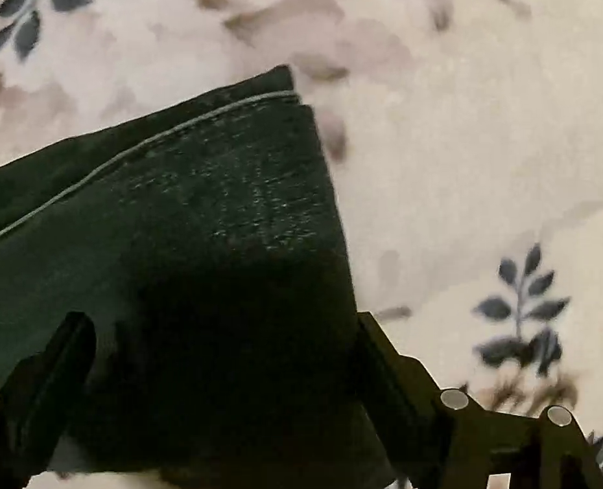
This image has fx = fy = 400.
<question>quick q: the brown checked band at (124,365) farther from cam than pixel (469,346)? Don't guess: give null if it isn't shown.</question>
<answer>null</answer>
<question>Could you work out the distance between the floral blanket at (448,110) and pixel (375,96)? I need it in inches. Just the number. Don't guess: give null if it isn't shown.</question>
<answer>1.2</answer>
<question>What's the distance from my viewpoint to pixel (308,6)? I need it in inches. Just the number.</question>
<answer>5.3</answer>
